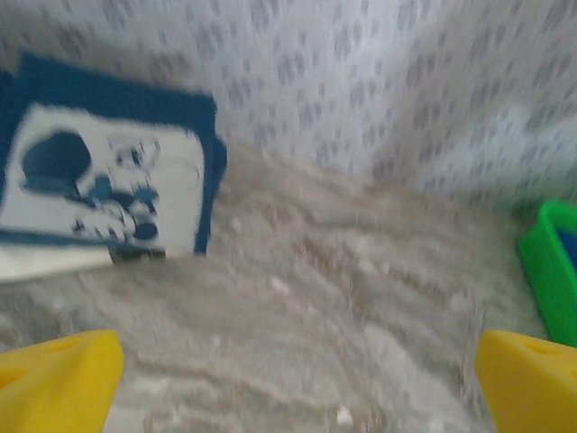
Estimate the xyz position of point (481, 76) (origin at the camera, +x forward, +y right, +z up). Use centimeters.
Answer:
(50.7, 27.3, 20.4)

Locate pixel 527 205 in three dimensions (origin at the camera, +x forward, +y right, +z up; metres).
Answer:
(0.745, 0.500, 0.025)

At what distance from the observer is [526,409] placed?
75 millimetres

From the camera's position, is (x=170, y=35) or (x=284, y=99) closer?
(x=170, y=35)

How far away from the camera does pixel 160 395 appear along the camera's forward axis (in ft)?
1.21

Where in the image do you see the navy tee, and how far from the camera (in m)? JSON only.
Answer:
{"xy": [108, 180], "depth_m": 0.354}

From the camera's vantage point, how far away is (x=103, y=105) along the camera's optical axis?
378mm

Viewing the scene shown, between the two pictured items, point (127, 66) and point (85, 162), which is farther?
point (127, 66)

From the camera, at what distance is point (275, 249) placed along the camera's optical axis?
520mm

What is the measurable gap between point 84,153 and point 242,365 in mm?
288

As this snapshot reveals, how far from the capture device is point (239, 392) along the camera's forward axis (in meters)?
0.40

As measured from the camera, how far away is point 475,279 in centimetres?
63.2

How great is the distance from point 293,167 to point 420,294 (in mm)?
301

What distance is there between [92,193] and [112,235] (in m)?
0.04

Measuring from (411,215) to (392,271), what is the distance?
0.14 m

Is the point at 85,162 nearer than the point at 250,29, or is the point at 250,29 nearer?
the point at 85,162

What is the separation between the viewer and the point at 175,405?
369 mm

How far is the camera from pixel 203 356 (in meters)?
0.41
